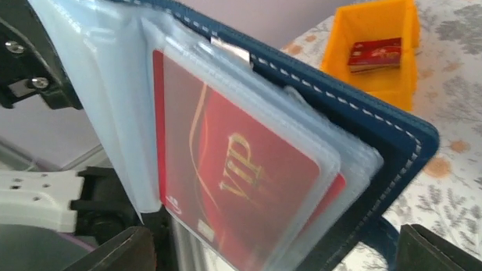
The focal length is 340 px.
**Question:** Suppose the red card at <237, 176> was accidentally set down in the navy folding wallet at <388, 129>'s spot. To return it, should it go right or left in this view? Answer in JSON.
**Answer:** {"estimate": "left"}

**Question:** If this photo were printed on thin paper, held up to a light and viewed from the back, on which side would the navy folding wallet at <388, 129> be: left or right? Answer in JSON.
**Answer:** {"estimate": "left"}

